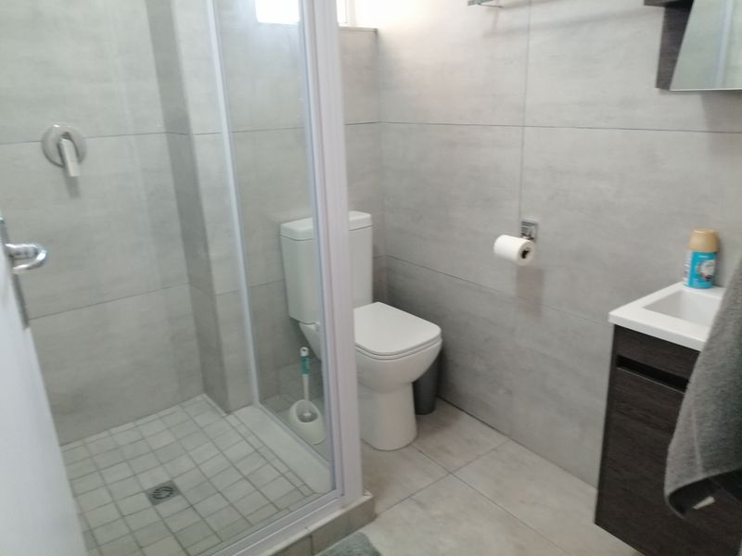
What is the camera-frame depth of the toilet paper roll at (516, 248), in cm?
191.2
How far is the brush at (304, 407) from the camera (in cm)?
222.5
